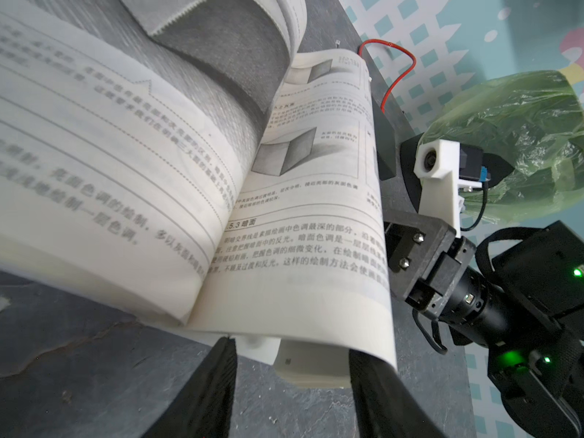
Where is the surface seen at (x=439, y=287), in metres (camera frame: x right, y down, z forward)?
(0.111, 0.048, 0.187)

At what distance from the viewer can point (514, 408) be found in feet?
0.673

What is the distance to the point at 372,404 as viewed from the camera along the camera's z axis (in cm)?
7.5

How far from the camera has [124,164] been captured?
0.090 metres

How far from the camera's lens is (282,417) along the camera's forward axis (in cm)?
18.4

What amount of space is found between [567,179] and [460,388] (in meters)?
0.393

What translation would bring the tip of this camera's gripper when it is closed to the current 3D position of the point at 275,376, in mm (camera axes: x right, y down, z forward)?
(-11, 62, 89)

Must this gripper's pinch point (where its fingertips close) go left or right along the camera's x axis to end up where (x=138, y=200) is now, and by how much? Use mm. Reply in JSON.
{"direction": "left", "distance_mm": 56}

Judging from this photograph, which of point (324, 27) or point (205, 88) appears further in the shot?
point (324, 27)

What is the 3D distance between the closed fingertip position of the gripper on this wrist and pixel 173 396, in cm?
8.7

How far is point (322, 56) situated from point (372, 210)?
0.549 ft

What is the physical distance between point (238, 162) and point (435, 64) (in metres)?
0.635

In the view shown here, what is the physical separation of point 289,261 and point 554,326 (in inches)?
8.80

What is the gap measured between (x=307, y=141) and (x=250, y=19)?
0.072 meters

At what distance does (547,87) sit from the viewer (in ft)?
1.164

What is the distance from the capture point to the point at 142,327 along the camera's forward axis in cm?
13.3

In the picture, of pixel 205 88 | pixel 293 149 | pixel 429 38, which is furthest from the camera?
pixel 429 38

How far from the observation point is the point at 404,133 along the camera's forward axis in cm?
58.4

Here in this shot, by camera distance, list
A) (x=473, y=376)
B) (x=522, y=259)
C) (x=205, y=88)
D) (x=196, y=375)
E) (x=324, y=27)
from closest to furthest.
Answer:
(x=196, y=375) → (x=205, y=88) → (x=522, y=259) → (x=324, y=27) → (x=473, y=376)

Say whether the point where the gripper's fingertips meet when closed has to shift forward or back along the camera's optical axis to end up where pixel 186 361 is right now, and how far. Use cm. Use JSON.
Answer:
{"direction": "forward", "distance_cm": 4.9}

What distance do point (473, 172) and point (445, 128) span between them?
9.38 inches

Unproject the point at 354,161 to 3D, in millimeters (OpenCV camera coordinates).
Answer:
(35, -30, 137)

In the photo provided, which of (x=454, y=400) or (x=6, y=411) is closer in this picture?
(x=6, y=411)

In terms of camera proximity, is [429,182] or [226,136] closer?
[226,136]

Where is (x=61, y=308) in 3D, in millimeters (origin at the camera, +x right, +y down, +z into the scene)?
(-105, 38, 112)

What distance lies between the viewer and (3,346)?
3.86 inches

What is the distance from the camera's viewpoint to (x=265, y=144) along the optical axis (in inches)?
6.71
